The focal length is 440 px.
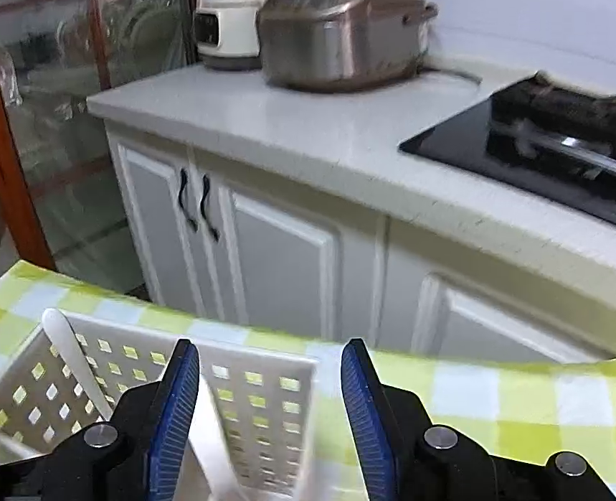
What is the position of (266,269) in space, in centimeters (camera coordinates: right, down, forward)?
(-6.9, 3.2, 73.7)

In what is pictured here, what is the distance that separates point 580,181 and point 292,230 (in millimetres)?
397

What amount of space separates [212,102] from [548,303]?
0.619 meters

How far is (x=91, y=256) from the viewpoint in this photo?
1.247m

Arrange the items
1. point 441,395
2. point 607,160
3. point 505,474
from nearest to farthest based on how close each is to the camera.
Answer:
point 505,474, point 441,395, point 607,160

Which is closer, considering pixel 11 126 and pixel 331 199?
pixel 331 199

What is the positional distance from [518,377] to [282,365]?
258 millimetres

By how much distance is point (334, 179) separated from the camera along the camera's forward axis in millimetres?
503

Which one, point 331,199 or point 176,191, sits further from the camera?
point 176,191

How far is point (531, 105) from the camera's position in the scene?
1.708 ft

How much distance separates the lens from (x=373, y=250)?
0.545 m

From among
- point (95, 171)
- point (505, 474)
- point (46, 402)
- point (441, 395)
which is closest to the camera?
point (505, 474)

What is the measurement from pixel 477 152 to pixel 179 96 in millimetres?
584

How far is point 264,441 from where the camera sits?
0.744 ft

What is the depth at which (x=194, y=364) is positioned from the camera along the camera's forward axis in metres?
0.115

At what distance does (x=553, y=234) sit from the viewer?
1.172 feet

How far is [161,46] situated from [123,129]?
0.466 meters

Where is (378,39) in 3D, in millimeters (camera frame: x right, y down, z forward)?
(127, -361, 698)

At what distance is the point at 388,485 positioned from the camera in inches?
2.87

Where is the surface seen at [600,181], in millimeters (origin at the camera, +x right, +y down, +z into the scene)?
(350, -80, 439)

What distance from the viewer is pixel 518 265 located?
0.385 meters

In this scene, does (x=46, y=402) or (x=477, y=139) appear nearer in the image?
(x=46, y=402)

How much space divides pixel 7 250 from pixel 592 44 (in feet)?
8.025
